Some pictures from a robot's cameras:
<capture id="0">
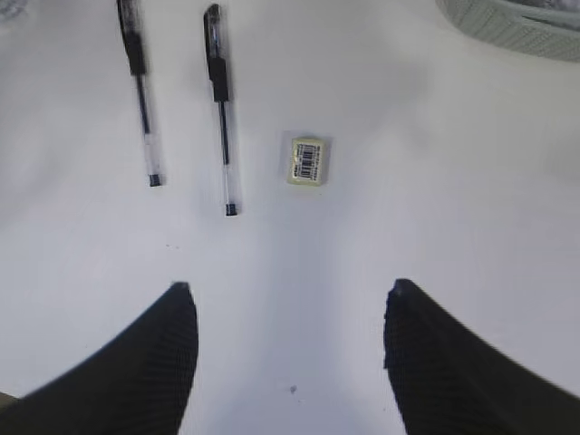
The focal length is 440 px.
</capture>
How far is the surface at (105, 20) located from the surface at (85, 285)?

Roughly 7.8 inches.

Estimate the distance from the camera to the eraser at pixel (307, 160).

Roughly 12.0 inches.

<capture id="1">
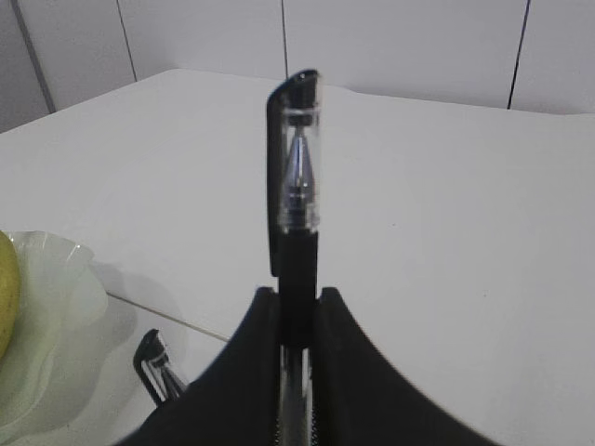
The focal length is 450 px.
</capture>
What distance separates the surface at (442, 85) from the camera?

Roughly 29.6 inches.

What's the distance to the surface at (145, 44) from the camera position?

Roughly 41.7 inches.

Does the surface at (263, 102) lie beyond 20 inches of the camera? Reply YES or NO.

YES.

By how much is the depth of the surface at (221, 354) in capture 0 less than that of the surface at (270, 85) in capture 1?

21.6 inches.

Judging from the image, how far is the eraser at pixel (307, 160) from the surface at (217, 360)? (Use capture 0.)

Roughly 6.3 inches.

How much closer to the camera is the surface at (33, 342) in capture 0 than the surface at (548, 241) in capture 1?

2.7 inches.

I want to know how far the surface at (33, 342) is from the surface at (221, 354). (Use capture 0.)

Roughly 5.9 inches.

